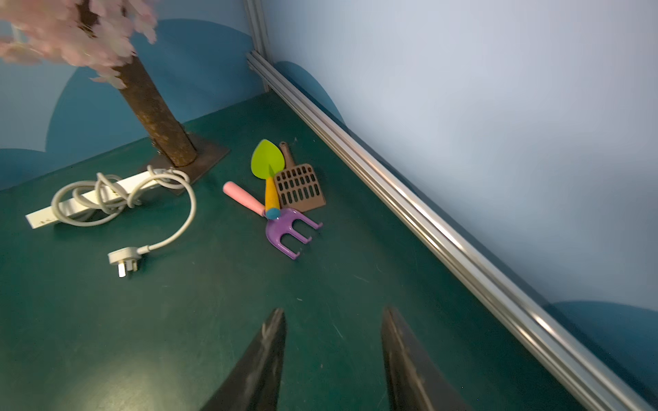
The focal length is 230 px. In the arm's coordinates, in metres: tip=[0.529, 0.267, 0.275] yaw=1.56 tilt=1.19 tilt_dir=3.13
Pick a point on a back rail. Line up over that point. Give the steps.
Back rail: at (426, 227)
Spot straight below the gripper: (330, 384)
Error right in the image ≈ 0.133 m
Error up in the image ≈ 0.158 m
Image right, in the arm's axes = (cos(yaw), sin(yaw)) = (cos(1.56), sin(1.56)) = (0.011, 1.000)
Image up, in the arm's axes = (-sin(yaw), cos(yaw)) = (-1.000, 0.011)
Move = error right × image right + error up × image up = 0.133 × (0.011, 1.000) + 0.158 × (-1.000, 0.011) = (-0.157, 0.135) m
Goal = tip + move = (0.529, 0.267) + (-0.157, 0.135) = (0.372, 0.402) m
Length of the move = √((-0.157)² + 0.135²) = 0.207 m
Lined up before the move (within 0.02 m)? 0.207 ≥ 0.02, so no
